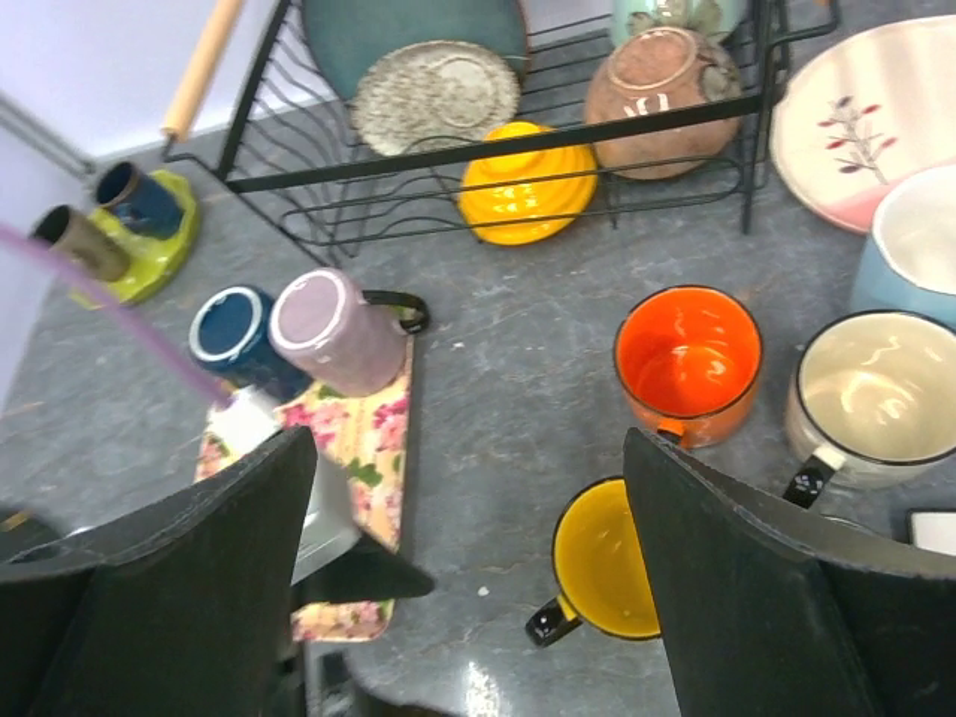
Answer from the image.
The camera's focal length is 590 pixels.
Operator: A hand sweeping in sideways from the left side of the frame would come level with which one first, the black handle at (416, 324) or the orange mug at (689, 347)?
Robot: The black handle.
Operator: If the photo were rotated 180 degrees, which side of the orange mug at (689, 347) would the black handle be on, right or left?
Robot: Right.
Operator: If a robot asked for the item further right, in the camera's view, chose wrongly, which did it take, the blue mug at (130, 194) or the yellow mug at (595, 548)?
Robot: The blue mug.
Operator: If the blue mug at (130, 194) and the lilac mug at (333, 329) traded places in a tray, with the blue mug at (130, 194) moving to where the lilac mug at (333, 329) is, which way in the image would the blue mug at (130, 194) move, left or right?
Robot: Right.
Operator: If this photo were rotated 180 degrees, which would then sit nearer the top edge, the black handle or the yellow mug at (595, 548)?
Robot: The yellow mug.
